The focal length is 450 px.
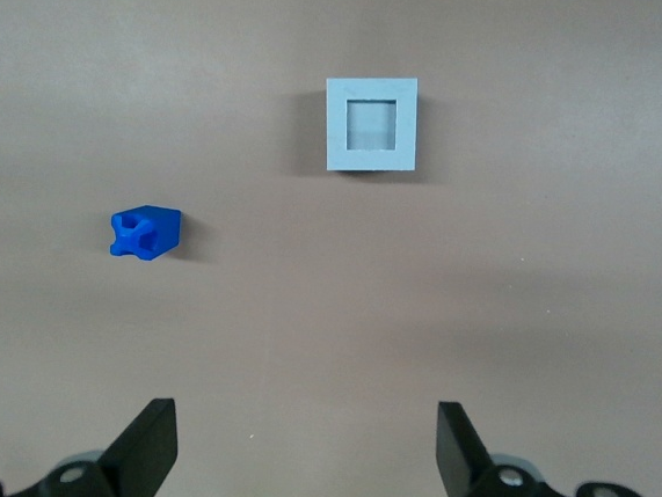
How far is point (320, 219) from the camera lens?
55.1cm

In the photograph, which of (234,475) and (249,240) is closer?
(249,240)

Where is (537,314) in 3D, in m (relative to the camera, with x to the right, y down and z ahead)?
(0.267, 0.086, 0.570)

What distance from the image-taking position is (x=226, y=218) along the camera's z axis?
0.55 m

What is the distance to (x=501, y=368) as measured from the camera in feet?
1.93

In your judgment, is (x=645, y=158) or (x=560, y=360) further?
(x=560, y=360)

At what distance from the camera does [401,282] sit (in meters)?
0.57

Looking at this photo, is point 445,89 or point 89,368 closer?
point 445,89

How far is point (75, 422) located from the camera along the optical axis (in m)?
0.62

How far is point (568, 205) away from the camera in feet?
1.77

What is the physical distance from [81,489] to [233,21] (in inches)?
20.39

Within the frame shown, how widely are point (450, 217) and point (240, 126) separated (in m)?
0.28

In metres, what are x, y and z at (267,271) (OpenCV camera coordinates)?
(-0.080, 0.029, 0.567)

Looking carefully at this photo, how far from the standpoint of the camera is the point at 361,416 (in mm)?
608

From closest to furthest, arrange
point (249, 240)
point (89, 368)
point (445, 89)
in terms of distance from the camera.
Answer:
1. point (445, 89)
2. point (249, 240)
3. point (89, 368)

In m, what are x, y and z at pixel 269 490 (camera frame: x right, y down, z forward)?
(-0.087, 0.346, 0.635)

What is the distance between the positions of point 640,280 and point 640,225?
0.07 metres

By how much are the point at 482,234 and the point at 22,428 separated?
67.2 cm

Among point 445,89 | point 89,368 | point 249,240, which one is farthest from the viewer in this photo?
point 89,368

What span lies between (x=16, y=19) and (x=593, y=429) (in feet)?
2.91

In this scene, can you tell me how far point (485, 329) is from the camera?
0.58m

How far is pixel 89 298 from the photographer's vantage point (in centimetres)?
58.0

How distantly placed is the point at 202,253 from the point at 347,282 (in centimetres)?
18.5
